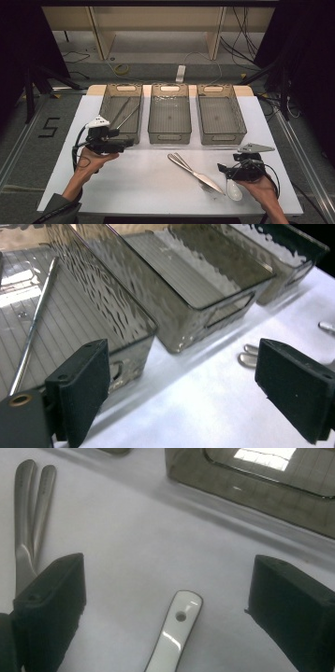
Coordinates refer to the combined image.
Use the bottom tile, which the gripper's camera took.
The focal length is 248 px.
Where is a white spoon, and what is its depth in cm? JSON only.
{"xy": [168, 641], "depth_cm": 14.1}
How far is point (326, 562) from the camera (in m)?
0.156
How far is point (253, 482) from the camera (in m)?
0.160
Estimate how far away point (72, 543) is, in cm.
18.4
